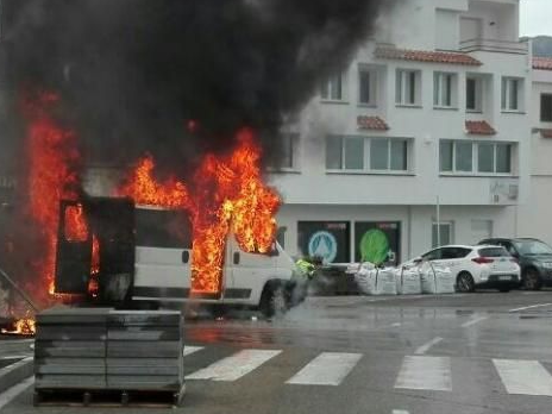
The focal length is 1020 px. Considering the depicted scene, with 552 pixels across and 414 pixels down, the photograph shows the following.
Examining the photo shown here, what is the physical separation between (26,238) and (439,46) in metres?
24.6

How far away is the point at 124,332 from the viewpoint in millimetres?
8941

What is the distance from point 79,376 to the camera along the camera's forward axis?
893cm

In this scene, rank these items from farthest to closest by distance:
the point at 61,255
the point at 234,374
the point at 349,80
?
the point at 349,80, the point at 61,255, the point at 234,374

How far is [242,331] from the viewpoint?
16309 mm

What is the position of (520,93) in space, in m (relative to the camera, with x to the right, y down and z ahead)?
(9.26, -4.33, 39.11)

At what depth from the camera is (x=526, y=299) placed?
26515 millimetres

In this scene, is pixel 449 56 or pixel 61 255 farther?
pixel 449 56

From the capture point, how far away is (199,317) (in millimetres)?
18520

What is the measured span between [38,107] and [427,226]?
72.8 ft

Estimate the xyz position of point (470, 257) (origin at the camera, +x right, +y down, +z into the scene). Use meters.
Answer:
(5.59, 1.44, 29.90)

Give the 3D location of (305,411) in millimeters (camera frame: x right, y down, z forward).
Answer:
(248, 1764, 8998)

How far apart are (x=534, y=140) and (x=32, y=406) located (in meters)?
32.9

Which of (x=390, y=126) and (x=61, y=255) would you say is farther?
(x=390, y=126)

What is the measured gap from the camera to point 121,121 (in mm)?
18546

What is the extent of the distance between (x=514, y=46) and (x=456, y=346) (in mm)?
26768

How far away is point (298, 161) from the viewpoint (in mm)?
33218

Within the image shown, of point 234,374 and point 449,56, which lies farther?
point 449,56

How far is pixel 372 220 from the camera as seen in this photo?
121 ft

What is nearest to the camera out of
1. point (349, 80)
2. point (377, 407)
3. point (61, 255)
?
point (377, 407)

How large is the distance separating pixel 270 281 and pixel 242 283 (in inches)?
27.7

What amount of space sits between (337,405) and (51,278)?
907 cm

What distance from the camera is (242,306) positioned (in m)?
18.7
